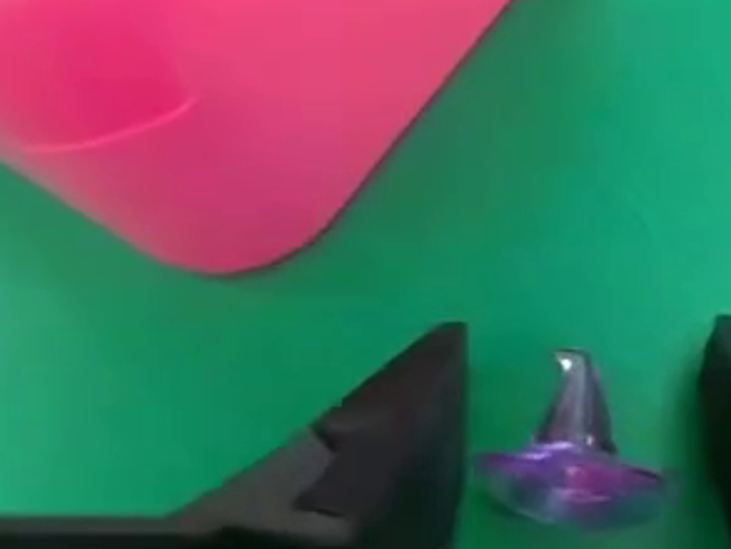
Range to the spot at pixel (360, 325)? ~4.5 inches
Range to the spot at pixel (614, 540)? ~3.8 inches
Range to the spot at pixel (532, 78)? ~4.9 inches
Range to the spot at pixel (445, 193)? ~4.7 inches
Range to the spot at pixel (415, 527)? ~3.0 inches
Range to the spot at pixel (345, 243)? ~4.7 inches
